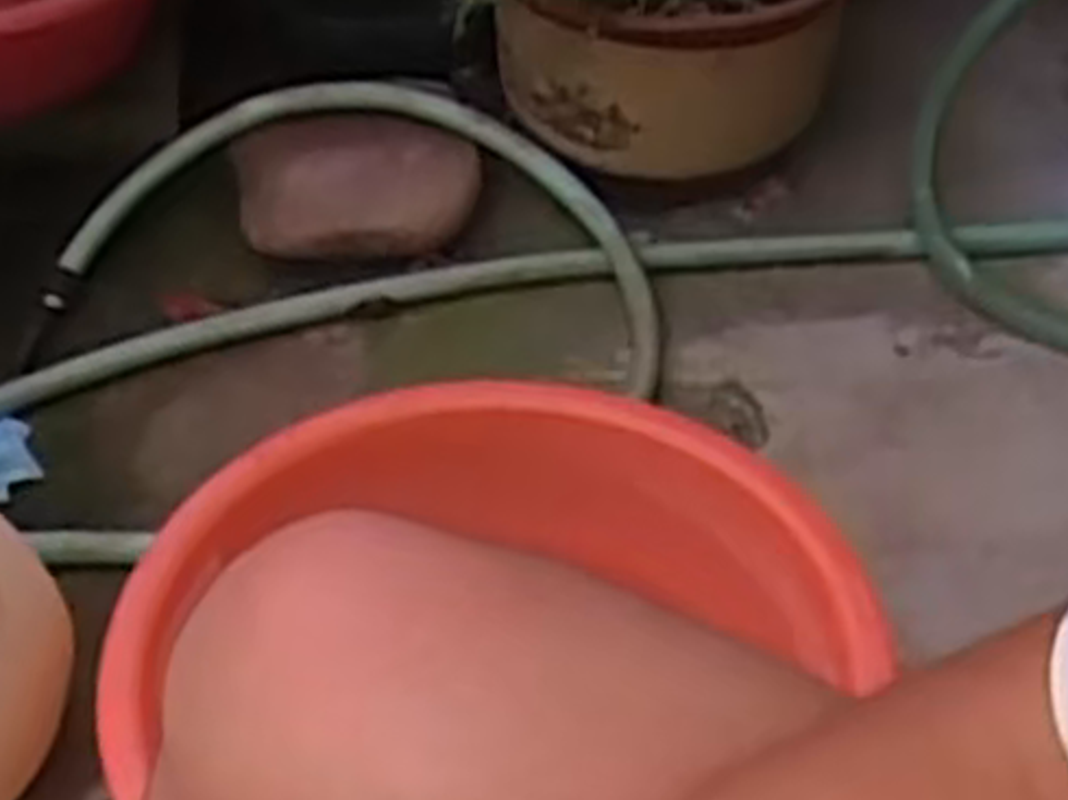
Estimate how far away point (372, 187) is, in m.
1.142
